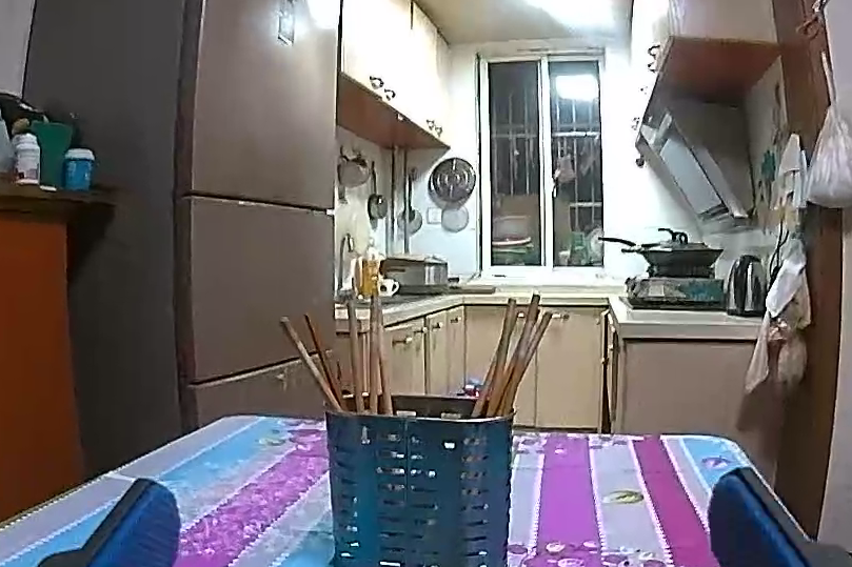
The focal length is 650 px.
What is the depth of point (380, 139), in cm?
348.9
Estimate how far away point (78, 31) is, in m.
1.195
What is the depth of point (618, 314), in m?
2.112
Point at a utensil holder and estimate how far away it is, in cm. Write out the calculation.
Position in the image: (420, 489)
Edge pixels: (330, 486), (509, 493)
Size in the image = √((509 - 330)² + (493 - 486)²) = 179 px
Actual size ≈ 14.0 cm
Depth = focal length × actual size / size in the image = 650 × 14.0 / 179 = 50.8 cm
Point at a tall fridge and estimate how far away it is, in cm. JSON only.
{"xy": [186, 53], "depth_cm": 107.8}
